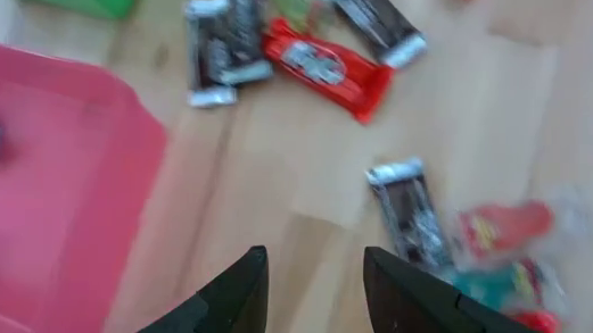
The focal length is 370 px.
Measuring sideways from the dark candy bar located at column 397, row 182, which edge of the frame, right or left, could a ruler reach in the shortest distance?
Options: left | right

right

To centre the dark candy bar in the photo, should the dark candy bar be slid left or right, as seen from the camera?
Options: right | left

left

